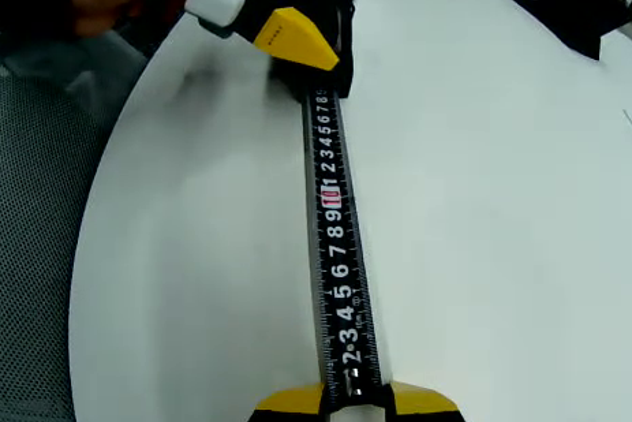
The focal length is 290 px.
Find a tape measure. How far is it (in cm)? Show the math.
Pixel: (341, 298)
Opposite edges: (311, 251), (361, 244)
Span in the image = √((361 − 311)² + (251 − 244)²) = 50 px
True span ≈ 2.3 cm
Depth = focal length × true span / span in the image = 290 × 2.3 / 50 = 13.3 cm
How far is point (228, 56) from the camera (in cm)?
22.0
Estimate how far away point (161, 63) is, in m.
0.233
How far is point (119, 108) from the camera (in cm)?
21.2
